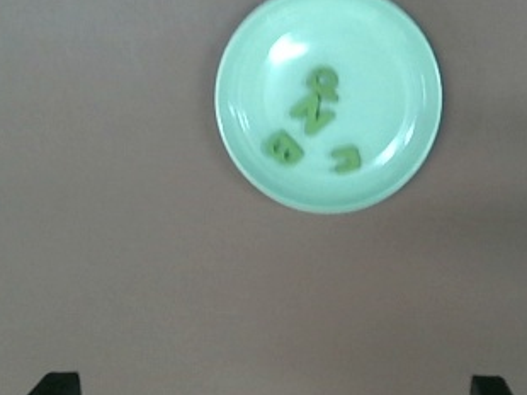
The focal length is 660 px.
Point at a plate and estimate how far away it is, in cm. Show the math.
Position in the image: (396, 55)
Edges: (215, 98), (442, 98)
Span in the image = 442 − 215 = 227 px
Actual span ≈ 20.1 cm
Depth = focal length × actual span / span in the image = 660 × 20.1 / 227 = 58.4 cm
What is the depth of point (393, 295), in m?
0.638
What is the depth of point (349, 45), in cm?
59.2
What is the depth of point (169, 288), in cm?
64.2
